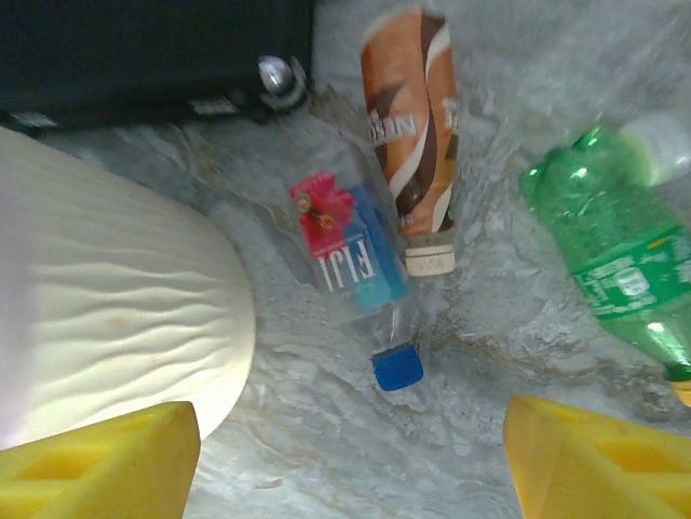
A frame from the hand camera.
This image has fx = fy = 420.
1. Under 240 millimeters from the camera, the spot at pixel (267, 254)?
no
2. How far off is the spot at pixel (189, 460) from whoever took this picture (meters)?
about 0.09 meters
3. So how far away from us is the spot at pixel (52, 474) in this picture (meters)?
about 0.07 meters
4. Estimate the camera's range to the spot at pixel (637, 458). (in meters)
about 0.07 meters
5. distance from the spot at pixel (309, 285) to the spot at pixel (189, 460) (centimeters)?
about 23 centimeters
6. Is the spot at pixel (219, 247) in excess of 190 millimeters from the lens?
yes
